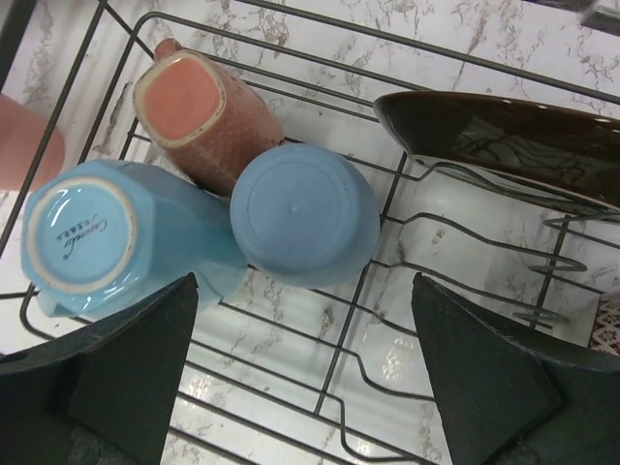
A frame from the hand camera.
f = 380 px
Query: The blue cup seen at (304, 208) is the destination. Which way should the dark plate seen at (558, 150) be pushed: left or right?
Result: left
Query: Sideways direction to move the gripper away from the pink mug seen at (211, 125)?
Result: right
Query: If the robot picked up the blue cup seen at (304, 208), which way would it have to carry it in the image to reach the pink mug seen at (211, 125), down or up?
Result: up
